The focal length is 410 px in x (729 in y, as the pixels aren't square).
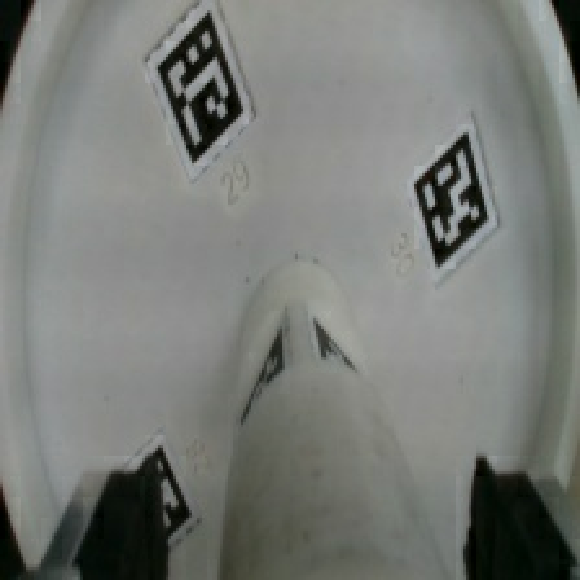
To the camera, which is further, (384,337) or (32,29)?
(384,337)

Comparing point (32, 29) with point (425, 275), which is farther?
point (425, 275)

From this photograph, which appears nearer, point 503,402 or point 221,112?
point 221,112

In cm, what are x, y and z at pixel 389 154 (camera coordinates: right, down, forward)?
(3.3, -2.5, 14.1)

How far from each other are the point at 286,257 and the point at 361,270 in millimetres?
27

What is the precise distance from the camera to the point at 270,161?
0.139 meters

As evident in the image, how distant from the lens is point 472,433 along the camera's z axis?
0.160m

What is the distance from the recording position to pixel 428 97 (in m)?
0.139

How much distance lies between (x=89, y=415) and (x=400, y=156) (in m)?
0.122

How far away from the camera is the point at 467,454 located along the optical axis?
16.2 centimetres

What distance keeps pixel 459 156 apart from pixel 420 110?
17mm

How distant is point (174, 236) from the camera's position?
14.1cm

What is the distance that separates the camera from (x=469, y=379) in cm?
15.7

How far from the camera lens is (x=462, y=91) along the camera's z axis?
5.48 inches

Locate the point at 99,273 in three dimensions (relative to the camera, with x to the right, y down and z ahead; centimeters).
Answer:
(-6.7, -0.2, 14.1)

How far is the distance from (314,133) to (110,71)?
2.63 inches

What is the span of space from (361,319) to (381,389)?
0.059 ft

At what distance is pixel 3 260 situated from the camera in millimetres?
127

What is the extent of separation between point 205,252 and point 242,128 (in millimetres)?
27

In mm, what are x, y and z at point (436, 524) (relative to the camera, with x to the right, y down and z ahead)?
(57, 54, 166)

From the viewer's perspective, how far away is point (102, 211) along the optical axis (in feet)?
0.451
